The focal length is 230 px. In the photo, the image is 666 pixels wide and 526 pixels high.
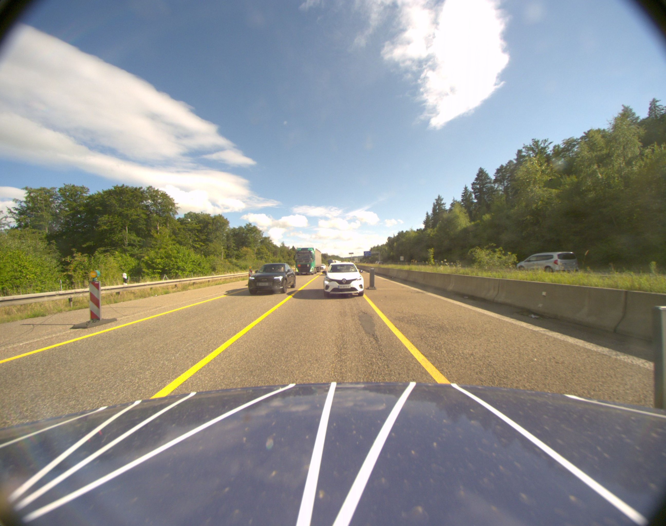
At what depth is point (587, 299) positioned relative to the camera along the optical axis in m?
5.22

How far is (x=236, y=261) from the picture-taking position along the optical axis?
46201 millimetres

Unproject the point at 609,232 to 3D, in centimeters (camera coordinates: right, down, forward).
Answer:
(3046, -368, 2591)

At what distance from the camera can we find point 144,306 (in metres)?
10.2

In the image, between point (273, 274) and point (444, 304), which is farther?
point (273, 274)

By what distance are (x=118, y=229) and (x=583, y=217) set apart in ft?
278

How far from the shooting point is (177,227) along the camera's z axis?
7061 centimetres

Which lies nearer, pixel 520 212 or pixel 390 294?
pixel 390 294

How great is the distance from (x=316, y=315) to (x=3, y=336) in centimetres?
803

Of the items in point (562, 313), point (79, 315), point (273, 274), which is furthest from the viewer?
point (273, 274)

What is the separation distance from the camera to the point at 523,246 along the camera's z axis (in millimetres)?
34367

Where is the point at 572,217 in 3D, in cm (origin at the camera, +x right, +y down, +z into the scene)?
(2646, -537, 2603)

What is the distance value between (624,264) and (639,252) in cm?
145

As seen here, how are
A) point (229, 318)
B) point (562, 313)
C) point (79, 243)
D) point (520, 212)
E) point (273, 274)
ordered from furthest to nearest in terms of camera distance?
point (79, 243) > point (520, 212) > point (273, 274) > point (229, 318) > point (562, 313)

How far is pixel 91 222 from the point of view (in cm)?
6242

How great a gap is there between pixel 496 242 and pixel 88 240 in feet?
308

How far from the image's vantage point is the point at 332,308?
8.55m

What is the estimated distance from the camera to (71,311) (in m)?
8.94

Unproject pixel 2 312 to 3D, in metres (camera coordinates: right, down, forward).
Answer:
(-10.59, 1.51, 7.46)

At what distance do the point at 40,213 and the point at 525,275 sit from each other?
306 ft

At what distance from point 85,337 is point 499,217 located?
5067cm

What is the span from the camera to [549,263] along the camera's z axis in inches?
738

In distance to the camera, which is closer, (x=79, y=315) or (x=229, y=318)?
(x=229, y=318)
